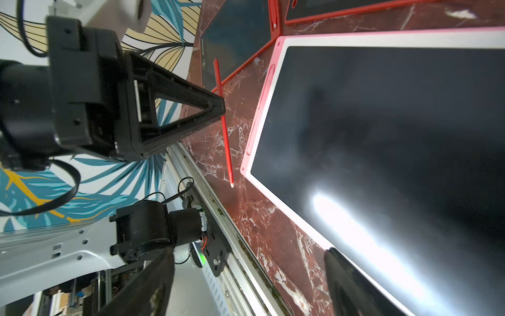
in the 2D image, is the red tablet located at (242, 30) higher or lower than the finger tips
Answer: Higher.
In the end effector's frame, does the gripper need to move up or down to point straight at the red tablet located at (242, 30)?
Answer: Up.
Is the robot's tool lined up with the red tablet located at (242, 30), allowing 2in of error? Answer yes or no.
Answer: No.
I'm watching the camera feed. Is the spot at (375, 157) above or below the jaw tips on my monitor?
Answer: Above.
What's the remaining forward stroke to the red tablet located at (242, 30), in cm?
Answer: 28cm.
